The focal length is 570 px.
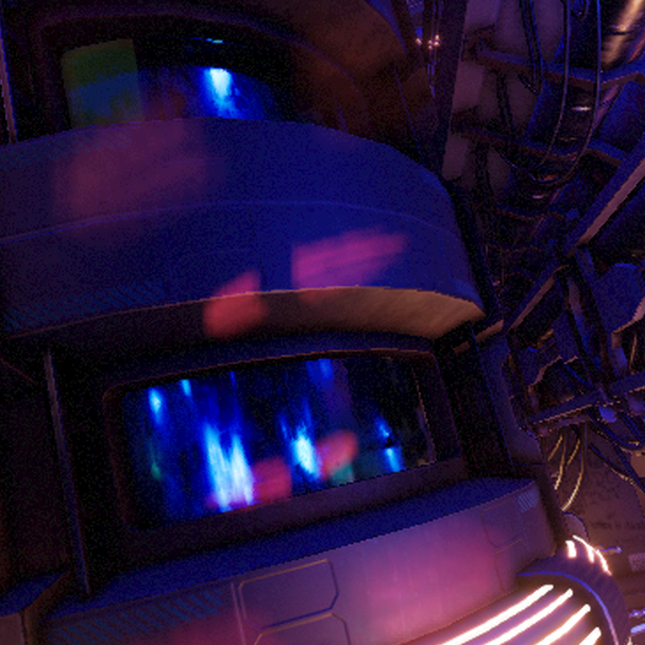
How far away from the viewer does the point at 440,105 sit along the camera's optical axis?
29.6 feet

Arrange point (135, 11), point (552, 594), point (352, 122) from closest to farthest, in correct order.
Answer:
point (552, 594) < point (135, 11) < point (352, 122)

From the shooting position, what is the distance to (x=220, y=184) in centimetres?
392

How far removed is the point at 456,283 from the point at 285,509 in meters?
2.54

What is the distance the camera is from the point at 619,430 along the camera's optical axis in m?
23.1

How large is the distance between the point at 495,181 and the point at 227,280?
28.4ft

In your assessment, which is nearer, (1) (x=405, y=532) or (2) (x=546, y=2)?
(1) (x=405, y=532)

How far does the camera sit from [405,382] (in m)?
5.33

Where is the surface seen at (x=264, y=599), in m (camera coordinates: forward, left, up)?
(3.09, 0.34, -1.62)

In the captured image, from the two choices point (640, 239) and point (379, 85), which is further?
point (640, 239)

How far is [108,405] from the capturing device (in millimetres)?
3894

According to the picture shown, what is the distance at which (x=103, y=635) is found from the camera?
2.91m

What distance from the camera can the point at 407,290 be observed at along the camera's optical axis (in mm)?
4473

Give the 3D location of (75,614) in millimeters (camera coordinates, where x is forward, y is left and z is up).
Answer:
(2944, 1401, -1653)

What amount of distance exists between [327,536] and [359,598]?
1.42 ft

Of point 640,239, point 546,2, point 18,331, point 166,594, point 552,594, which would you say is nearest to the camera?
point 166,594

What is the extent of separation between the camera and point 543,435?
1249 centimetres

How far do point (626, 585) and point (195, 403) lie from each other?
23.3 m

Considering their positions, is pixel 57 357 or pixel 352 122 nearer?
pixel 57 357

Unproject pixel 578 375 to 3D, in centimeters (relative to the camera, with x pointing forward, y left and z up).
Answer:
(1060, -467, -105)

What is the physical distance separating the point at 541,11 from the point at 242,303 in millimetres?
5758

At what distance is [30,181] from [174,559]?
2632 mm

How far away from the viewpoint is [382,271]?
14.3 feet
